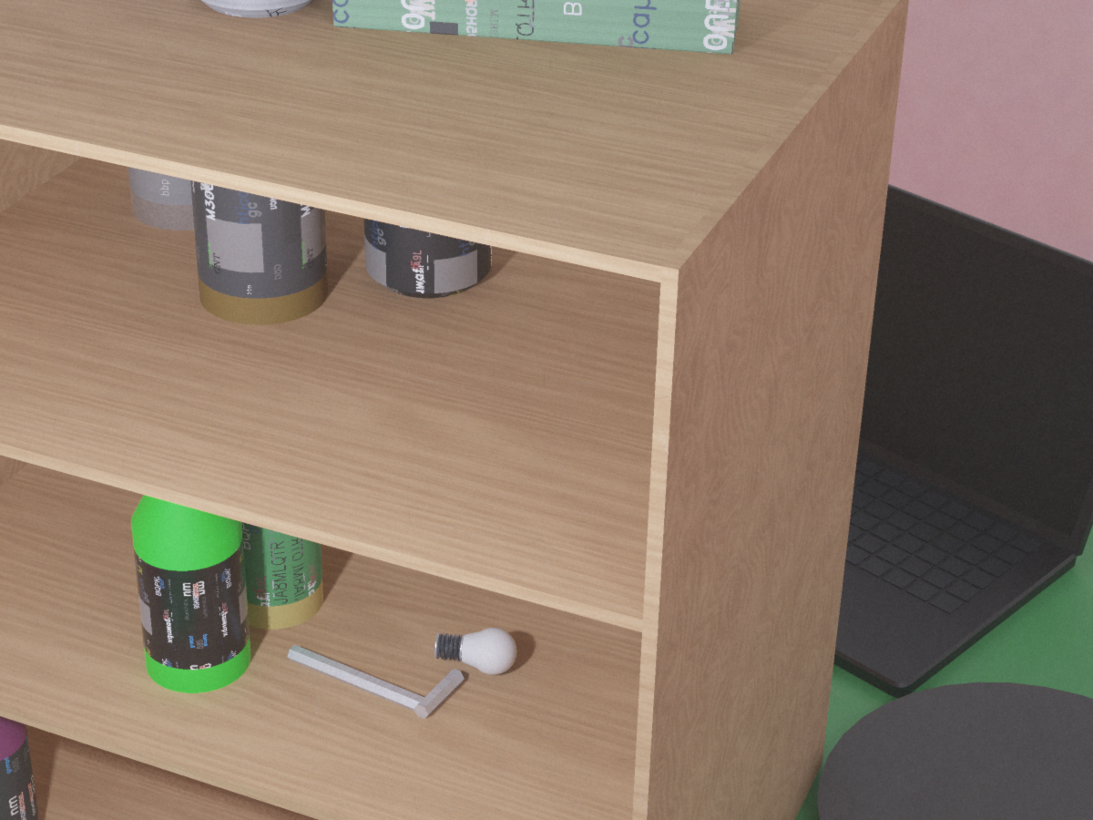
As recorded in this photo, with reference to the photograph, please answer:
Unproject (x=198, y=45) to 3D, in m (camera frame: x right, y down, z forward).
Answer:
(-0.155, -0.162, 0.942)

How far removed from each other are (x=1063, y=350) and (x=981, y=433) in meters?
0.086

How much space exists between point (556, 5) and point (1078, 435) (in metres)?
0.644

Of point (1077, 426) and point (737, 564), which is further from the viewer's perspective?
point (1077, 426)

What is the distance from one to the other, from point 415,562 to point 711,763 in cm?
20.0

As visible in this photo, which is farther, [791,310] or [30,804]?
[30,804]

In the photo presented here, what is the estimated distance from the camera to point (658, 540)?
0.832m

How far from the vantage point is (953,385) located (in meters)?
1.501

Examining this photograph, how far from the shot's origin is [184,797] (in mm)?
1232

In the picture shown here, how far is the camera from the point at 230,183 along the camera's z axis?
83.3cm

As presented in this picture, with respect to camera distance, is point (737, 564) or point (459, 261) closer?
point (737, 564)

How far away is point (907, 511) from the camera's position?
4.871 ft

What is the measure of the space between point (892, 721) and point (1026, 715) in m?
0.085

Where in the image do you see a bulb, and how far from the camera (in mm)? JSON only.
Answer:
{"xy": [479, 650], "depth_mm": 1066}

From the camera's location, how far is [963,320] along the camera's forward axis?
1.493 meters

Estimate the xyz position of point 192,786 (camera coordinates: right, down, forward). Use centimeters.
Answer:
(-20.7, 22.0, 124.0)

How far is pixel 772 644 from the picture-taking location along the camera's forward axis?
3.501ft

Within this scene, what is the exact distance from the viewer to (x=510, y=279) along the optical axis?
1.101 m

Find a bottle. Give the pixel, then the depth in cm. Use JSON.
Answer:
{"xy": [190, 596], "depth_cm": 103.0}
